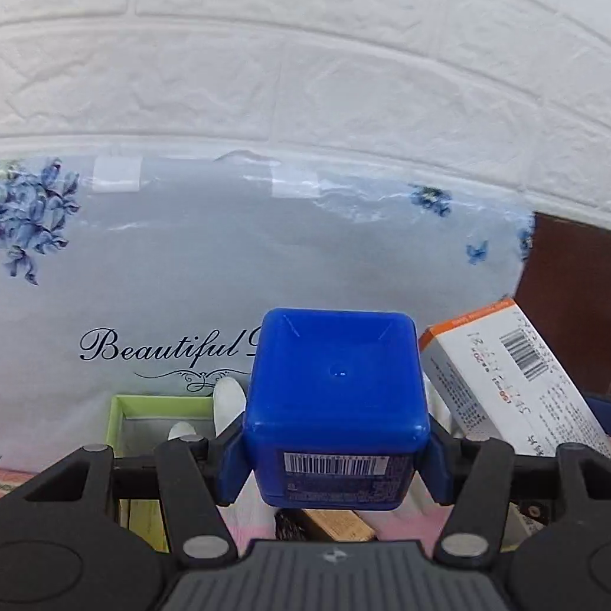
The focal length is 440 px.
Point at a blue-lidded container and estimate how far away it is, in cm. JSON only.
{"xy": [335, 412], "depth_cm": 11.8}
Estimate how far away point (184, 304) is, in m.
0.268
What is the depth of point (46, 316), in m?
0.244
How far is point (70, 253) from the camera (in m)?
0.232
